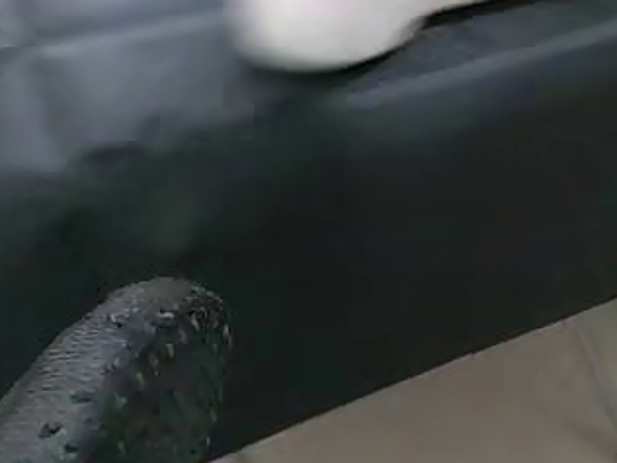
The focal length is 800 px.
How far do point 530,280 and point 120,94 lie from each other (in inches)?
6.06

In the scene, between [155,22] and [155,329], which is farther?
[155,22]

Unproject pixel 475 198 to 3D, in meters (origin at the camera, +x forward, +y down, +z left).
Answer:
(0.259, -0.011, -0.055)

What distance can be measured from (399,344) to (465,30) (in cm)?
10.9

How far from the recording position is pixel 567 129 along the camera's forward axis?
0.258 metres

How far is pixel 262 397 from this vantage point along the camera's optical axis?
0.268 m

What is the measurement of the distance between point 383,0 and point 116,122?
0.276ft

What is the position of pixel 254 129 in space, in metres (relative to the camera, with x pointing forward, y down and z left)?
(0.230, -0.029, 0.015)

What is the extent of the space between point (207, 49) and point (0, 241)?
88 mm

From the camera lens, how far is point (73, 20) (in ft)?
0.940

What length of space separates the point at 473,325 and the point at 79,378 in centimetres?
22.8

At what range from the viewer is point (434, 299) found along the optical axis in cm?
27.4

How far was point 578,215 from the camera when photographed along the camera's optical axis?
278mm

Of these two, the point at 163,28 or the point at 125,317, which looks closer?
the point at 125,317

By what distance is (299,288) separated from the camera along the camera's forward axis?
0.827ft

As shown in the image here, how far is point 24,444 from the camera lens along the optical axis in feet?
0.221

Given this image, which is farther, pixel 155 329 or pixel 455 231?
pixel 455 231

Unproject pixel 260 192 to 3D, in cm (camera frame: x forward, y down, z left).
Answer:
(23.4, -1.1, 1.3)

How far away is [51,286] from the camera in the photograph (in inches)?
8.90

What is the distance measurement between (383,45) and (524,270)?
0.322 feet

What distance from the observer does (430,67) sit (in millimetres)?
245
